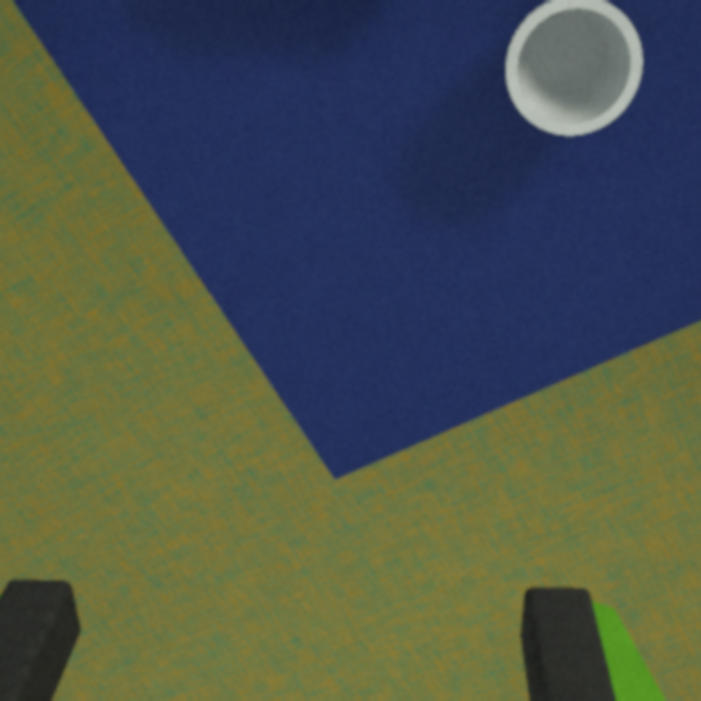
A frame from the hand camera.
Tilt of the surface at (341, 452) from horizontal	0°
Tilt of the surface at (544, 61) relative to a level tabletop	0°
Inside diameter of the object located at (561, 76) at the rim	2in
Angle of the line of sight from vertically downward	27°
